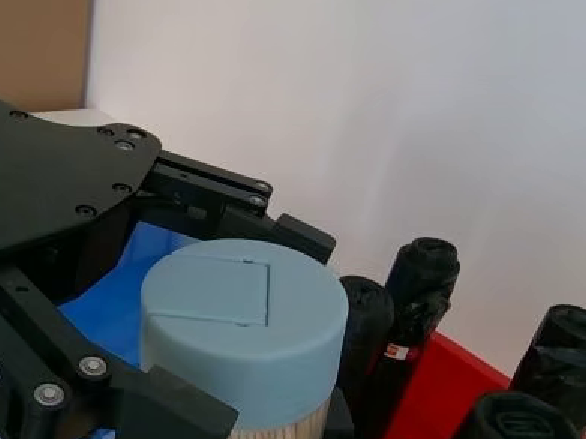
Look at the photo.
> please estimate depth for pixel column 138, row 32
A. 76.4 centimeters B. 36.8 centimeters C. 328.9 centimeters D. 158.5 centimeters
A
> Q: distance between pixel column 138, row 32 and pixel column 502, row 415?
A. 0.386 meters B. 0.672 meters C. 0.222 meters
B
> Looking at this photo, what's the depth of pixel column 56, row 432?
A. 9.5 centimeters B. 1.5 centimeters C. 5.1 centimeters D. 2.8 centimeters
A
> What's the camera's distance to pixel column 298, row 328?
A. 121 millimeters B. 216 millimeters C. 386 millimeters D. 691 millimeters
A
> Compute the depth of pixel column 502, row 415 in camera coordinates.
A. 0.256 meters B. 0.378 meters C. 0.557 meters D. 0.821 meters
A
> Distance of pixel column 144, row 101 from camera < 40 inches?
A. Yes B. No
A
